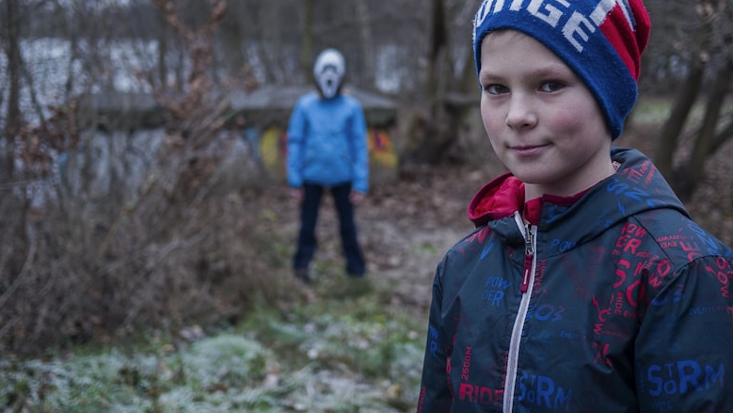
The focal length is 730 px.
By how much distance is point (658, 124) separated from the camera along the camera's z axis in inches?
596

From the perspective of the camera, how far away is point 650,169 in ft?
5.68

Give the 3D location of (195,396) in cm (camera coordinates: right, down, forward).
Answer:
(-103, 115, 442)

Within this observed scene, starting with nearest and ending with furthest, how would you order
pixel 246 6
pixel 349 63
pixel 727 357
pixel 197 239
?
pixel 727 357
pixel 197 239
pixel 246 6
pixel 349 63

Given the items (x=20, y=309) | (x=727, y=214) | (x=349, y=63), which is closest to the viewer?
(x=20, y=309)

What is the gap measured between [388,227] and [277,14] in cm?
1124

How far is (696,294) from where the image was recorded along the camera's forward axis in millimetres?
1459

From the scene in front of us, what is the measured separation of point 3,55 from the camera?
16.7 feet

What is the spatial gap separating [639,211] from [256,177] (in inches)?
403

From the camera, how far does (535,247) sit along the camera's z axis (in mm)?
1756

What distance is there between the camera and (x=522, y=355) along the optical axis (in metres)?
1.68

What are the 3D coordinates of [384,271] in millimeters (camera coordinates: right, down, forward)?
(197, 717, 8079)

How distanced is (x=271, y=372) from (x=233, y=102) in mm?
7136

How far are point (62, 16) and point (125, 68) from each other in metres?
1.37

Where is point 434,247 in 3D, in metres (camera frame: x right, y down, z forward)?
(0.83, 0.51, 9.00)

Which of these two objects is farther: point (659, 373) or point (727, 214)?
point (727, 214)

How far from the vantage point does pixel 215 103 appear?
23.8 ft

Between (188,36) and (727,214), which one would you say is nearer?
(188,36)

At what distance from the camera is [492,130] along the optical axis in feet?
5.75

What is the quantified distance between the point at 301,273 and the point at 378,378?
2.41 m

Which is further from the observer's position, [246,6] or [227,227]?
[246,6]

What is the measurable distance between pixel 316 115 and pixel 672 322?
5944 mm

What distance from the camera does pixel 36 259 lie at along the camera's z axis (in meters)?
5.27
